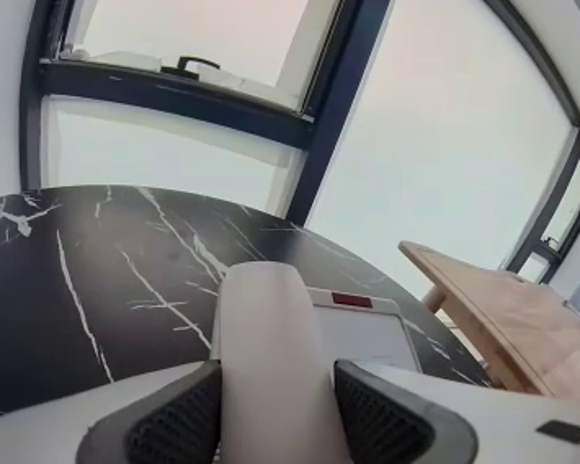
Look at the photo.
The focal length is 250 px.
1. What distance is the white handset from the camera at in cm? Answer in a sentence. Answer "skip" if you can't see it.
From the lens, the white handset is about 9.1 cm away.
